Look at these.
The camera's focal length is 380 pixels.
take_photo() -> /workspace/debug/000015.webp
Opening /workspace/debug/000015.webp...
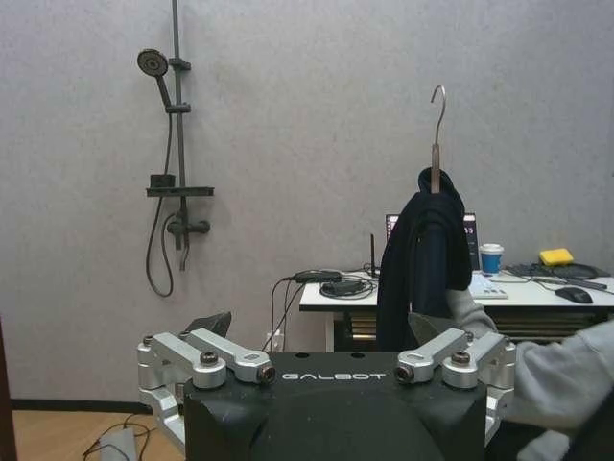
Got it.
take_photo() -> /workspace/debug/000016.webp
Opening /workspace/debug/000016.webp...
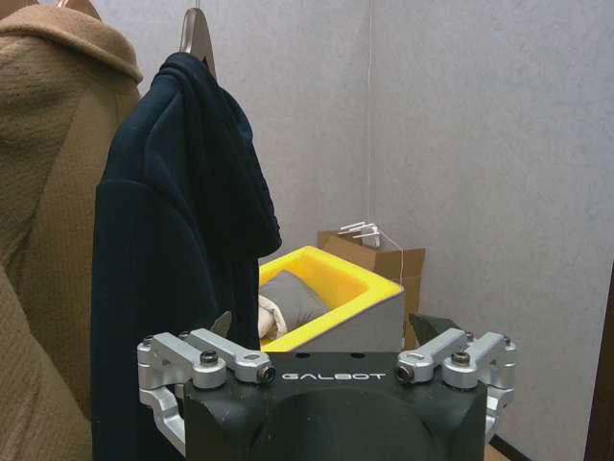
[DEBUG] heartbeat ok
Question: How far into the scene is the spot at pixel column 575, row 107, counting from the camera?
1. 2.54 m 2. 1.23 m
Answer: 2

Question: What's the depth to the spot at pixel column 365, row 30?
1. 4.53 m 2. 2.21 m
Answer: 2

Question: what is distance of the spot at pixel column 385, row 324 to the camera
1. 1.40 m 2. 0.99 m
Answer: 1

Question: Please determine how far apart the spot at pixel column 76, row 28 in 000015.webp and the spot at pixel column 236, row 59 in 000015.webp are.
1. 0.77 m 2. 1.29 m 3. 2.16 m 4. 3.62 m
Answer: 1

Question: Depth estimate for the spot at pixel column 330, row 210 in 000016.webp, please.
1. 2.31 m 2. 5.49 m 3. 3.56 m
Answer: 1

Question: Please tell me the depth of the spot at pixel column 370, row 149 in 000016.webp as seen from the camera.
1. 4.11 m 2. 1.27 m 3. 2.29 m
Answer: 3

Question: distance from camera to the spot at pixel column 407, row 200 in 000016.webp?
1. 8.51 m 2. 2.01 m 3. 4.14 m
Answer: 2

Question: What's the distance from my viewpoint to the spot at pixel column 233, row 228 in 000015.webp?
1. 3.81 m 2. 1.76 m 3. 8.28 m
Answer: 2

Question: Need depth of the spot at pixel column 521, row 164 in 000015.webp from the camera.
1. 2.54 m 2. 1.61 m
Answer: 2

